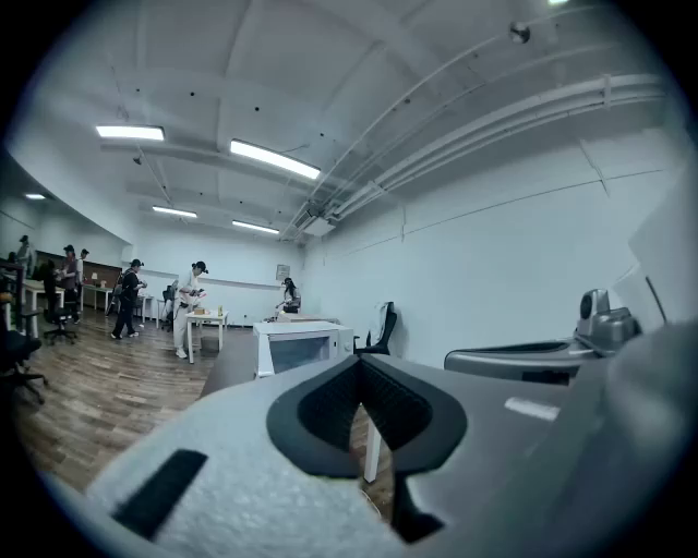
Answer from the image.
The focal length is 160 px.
How far is the surface at 381,240 from where the picture was taken in m? Digits only.

2.65

how far between the surface at 319,134 and the surface at 410,159
Report lengths in m. Digits only.

1.49

Depth reading at the surface at 486,329 in m? Digits only.

1.33

Next: the surface at 397,256 or the surface at 217,267, which is closer to the camera?

surface at 397,256

Which lies at a shorter distance from the camera: the surface at 410,159 or the surface at 414,186?

surface at 410,159

